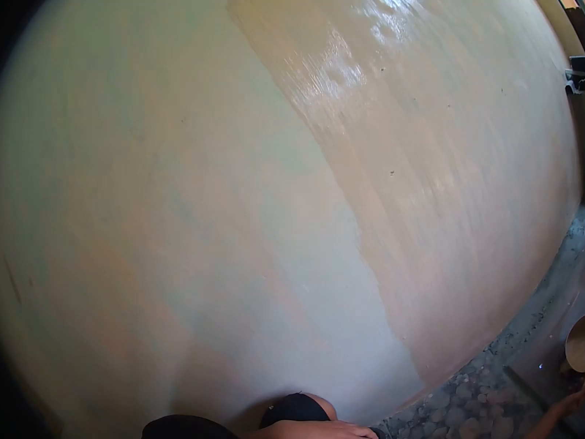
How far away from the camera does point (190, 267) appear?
0.973 ft

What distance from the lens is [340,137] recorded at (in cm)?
28.4

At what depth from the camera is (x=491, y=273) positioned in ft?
1.177

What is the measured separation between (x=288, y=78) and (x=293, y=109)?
4.9 centimetres

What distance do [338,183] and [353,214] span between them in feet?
0.161

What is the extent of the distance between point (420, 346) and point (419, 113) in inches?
18.89

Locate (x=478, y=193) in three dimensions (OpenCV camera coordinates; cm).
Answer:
(34.5, -4.8, 31.2)

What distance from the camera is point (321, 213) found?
1.001 feet

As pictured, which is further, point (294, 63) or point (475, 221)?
point (475, 221)

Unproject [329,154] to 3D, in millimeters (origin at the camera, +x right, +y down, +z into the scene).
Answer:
(48, -87, 288)

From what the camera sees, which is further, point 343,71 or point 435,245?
point 435,245

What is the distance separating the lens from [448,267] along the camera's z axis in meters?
0.341

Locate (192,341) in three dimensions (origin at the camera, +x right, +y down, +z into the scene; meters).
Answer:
(-0.179, 0.208, 0.320)

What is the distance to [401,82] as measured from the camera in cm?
27.0

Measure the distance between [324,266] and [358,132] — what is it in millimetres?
196

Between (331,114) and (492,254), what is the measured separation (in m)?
0.457

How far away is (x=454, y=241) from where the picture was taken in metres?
0.330

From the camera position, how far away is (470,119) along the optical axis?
28.6 cm

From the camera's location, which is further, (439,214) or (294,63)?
(439,214)

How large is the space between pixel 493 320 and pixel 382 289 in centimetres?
45.9

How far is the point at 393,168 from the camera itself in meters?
0.297
